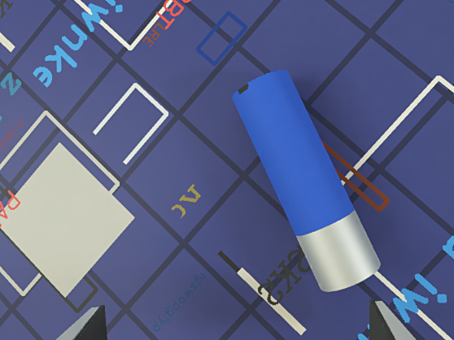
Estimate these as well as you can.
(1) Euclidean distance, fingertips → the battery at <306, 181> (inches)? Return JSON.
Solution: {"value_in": 2.0}
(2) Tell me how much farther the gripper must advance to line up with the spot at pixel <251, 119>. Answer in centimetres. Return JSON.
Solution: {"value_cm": 1.1}
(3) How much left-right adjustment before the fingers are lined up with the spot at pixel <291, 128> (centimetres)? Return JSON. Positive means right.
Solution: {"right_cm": 1.7}
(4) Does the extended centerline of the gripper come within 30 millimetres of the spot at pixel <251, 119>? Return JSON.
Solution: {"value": false}
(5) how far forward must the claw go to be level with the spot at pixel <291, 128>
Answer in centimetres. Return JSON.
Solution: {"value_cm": 0.7}
